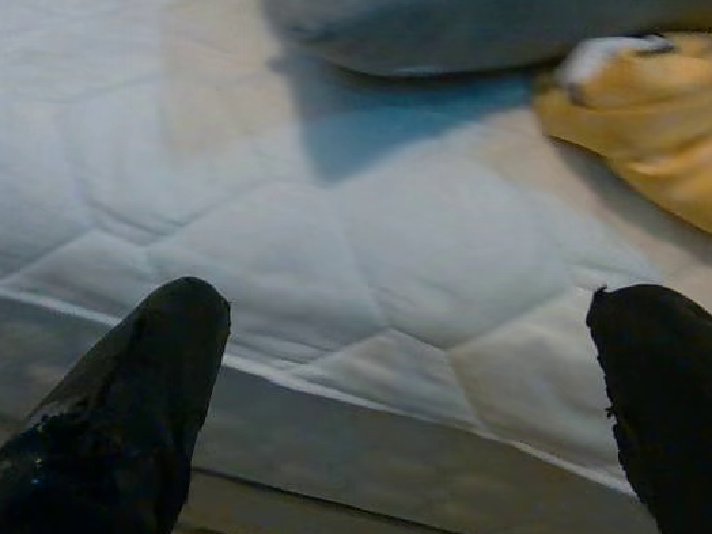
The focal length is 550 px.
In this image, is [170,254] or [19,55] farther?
[19,55]

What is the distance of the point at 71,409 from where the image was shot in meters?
0.065

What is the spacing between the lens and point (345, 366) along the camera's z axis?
0.309 meters

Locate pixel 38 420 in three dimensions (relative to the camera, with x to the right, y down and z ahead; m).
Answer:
(-0.037, 0.018, 0.065)

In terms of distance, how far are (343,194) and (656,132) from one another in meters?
0.174

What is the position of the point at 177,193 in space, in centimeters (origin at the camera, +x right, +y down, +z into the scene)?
(-10.9, -4.5, 33.8)

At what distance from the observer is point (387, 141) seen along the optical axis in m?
0.344

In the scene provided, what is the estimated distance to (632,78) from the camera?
0.932ft

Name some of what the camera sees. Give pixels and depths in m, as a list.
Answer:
- blanket [696, 156]: 0.283 m
- grey pillow [519, 0]: 0.272 m

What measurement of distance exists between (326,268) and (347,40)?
12.2 cm

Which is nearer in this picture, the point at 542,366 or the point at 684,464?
the point at 684,464

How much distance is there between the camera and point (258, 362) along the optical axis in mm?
320

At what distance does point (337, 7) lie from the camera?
9.84 inches

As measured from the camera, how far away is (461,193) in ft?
1.055

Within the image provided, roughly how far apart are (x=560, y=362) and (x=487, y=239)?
0.256ft

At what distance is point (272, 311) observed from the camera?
0.313 metres

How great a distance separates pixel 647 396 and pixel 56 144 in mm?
380

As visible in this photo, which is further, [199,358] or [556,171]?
[556,171]
